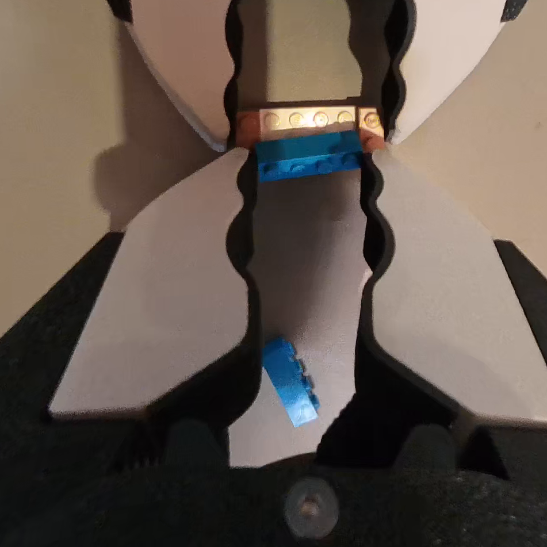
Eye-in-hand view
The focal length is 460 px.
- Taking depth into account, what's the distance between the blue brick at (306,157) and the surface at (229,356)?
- distance from the blue brick at (306,157) to the surface at (229,356) is roughly 8 cm
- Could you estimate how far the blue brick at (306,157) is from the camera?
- The blue brick at (306,157) appears at a camera distance of 13 cm.
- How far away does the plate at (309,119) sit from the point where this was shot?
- The distance between the lens and the plate at (309,119) is 14 cm.
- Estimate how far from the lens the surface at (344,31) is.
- The camera is separated from the surface at (344,31) by 14 cm.
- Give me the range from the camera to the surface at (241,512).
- In camera coordinates, the surface at (241,512) has a depth of 6 cm.
